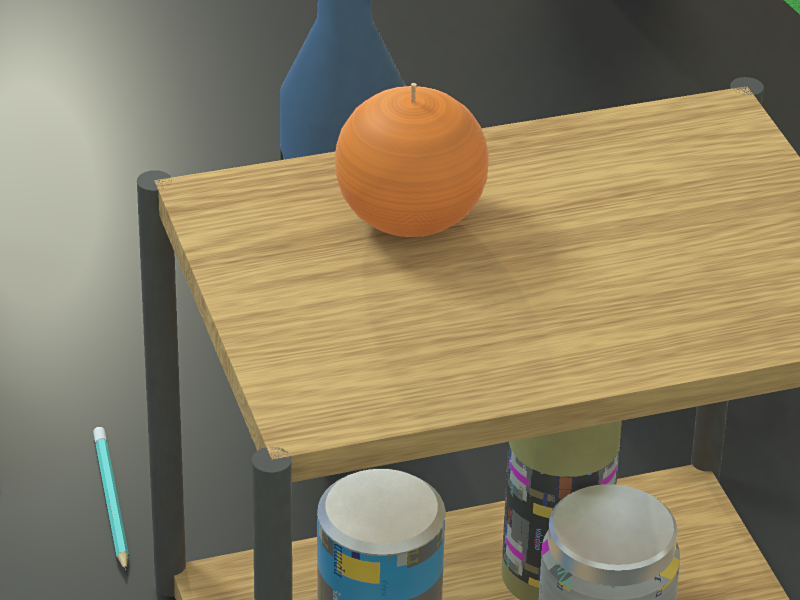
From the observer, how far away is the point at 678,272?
1396 millimetres

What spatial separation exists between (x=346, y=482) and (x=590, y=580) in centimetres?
13.7

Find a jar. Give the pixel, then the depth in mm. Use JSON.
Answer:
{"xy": [610, 547], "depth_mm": 1488}

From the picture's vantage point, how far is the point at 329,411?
130.6 centimetres

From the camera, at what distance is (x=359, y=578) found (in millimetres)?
1458

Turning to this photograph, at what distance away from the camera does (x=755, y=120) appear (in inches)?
59.24

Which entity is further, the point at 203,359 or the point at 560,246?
the point at 203,359

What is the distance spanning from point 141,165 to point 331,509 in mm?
545

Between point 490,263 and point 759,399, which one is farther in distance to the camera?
point 759,399

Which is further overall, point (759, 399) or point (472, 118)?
point (759, 399)

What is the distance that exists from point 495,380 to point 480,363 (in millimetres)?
14

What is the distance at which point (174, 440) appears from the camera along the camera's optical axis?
5.072 feet

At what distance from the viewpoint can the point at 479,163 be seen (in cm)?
138.8

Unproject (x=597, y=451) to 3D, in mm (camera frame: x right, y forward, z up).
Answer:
(105, 1523, -81)

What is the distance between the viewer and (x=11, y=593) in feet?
5.290

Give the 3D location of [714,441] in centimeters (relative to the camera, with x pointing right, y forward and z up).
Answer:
(18.4, 167.0, -8.3)

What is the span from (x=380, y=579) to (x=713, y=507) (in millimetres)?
279

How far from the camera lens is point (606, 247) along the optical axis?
4.631 ft
